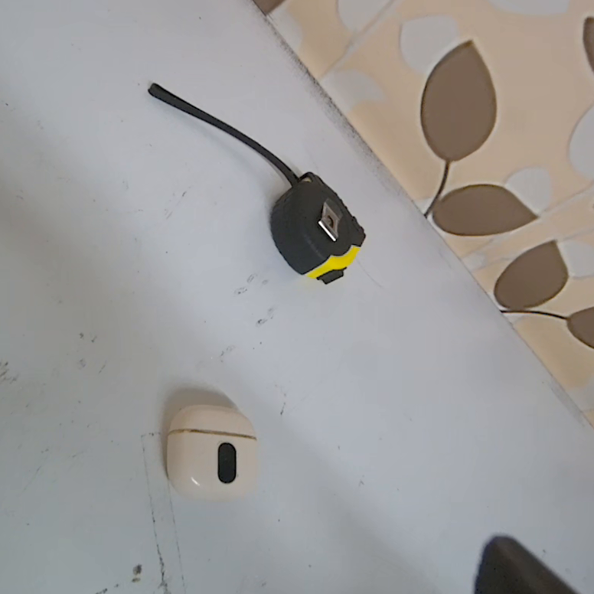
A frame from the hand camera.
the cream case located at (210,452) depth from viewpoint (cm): 26.7
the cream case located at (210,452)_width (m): 0.051
